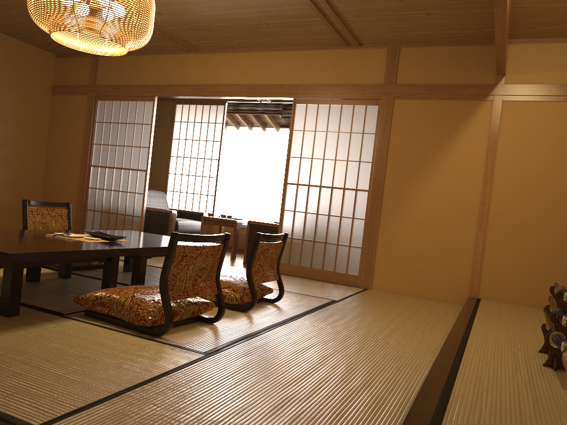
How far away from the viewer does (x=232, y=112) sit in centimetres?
771

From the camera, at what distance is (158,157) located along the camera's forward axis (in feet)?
26.9

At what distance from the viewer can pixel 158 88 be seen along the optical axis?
6119mm

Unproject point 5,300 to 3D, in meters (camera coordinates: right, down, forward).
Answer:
(-1.46, 0.41, 2.57)

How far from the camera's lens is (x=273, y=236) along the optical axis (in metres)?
3.43

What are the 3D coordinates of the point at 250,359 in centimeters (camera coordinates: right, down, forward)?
(-16, 65, 231)

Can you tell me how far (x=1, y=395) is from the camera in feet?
5.38

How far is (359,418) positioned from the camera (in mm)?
1788

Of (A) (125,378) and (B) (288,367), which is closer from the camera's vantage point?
(A) (125,378)

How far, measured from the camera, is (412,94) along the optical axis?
15.9 feet

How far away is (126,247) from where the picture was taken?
3.20 meters

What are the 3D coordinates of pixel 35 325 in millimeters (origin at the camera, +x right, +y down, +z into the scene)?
(-1249, 521, 2474)

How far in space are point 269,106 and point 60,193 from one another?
10.7ft

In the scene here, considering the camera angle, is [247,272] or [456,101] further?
[456,101]

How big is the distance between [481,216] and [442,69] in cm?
147

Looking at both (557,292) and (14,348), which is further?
(557,292)

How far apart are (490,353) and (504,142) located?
2593 mm

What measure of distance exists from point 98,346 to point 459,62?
4.10 metres

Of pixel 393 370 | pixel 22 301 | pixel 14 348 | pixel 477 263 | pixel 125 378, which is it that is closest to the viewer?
pixel 125 378

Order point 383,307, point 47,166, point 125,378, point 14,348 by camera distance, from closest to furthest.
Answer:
point 125,378
point 14,348
point 383,307
point 47,166

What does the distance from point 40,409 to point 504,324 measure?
9.82 feet

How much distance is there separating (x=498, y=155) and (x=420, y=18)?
143 centimetres

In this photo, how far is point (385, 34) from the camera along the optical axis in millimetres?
4722
